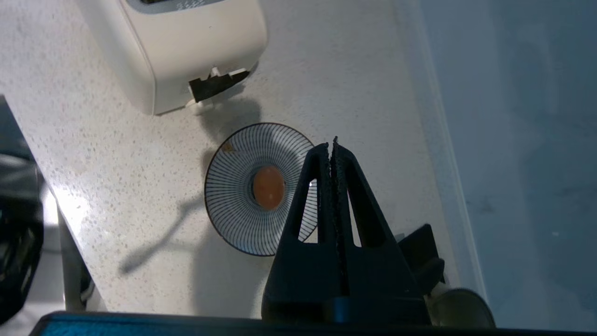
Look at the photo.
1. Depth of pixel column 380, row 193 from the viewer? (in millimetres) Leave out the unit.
553
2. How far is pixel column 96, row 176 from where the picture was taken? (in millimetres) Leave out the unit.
342
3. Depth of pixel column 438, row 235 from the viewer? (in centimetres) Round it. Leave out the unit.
63
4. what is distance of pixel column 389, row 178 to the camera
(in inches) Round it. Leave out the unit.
22
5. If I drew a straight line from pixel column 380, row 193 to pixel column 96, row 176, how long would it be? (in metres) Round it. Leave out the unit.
0.44
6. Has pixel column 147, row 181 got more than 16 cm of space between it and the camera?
yes
